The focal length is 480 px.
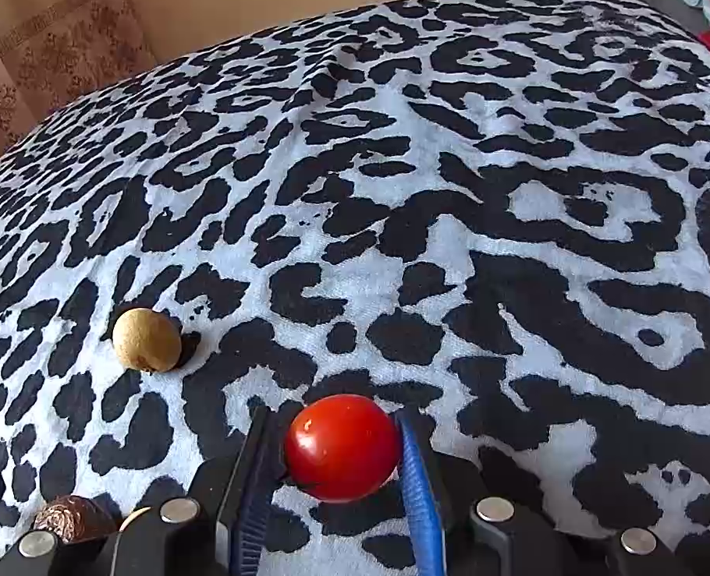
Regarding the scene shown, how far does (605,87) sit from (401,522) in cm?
25.2

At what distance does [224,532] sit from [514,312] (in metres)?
0.123

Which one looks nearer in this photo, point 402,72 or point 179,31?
point 402,72

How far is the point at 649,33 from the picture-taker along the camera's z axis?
0.272 metres

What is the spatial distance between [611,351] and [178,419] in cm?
15.7

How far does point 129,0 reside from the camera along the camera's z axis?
4.360 ft

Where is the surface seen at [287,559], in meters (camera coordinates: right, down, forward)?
(-0.020, 0.081, 0.126)

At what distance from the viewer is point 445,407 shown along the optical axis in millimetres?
146

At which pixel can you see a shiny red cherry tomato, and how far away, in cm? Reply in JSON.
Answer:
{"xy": [342, 448], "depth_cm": 10.6}

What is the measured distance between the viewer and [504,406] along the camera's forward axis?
0.462 feet

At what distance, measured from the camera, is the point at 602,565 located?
0.065 metres

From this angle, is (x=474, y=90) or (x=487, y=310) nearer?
(x=487, y=310)

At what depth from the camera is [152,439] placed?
0.543 ft

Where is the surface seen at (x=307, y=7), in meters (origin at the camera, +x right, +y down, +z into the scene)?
(-0.152, -0.939, 1.405)

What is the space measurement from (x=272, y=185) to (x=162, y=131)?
0.538ft

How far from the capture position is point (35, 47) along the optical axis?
97.1cm

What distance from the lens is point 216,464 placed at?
9.2 centimetres

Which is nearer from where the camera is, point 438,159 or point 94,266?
point 438,159
